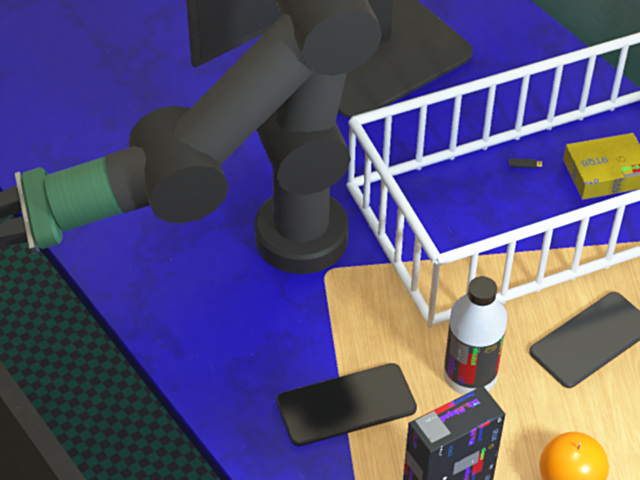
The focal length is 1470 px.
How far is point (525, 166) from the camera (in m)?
1.851
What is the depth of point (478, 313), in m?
1.538
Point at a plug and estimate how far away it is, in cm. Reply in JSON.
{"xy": [524, 163], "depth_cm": 185.2}
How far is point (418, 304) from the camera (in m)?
1.698
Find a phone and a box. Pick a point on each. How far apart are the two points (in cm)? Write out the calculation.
Phone: pixel (346, 404), depth ≈ 161.2 cm
Box: pixel (604, 165), depth ≈ 181.9 cm
Gap in the image plane ≈ 42.2 cm
Depth gap = 181.9 - 161.2 = 20.7 cm
Straight-line distance = √(gap in the image plane² + depth gap²) = √(42.2² + 20.7²) = 47.0 cm
